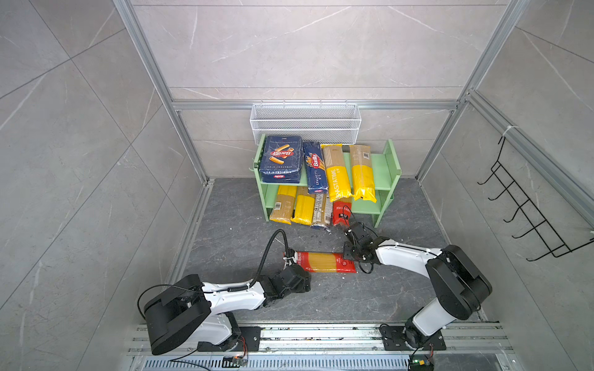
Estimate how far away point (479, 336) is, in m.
0.769
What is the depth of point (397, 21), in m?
0.729
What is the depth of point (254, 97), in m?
0.921
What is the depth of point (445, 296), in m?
0.473
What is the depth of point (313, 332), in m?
0.781
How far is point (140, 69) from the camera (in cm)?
79.1
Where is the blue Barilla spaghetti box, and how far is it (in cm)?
(316, 171), 81.8 cm
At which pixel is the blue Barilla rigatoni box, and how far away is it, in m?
(281, 160), 0.826 m
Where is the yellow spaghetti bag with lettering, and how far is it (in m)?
(339, 185), 0.778 m
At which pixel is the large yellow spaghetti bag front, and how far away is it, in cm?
(304, 205), 92.0 cm
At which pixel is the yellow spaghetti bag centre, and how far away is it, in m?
(363, 177), 0.805 m
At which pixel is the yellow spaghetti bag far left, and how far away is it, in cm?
(282, 211), 90.2 cm
